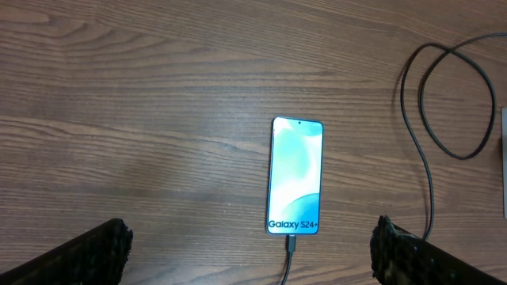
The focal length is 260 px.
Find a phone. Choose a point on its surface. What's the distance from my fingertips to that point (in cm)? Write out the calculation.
Where the fingertips would meet: pixel (251, 234), depth ≈ 9.5 cm
Phone: pixel (293, 214), depth ≈ 34.7 cm
Forward = object depth − fingertip depth = 34.7 − 9.5 = 25.2 cm
Right of the fingertips ≈ 5.4 cm
Down from the fingertips ≈ 6.3 cm
Straight-line distance = √(forward² + right² + down²) = √(25.2² + 5.4² + 6.3²) = 26.5 cm
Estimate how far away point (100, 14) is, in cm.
31.1
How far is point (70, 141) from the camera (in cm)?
29.3
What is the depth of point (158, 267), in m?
0.308
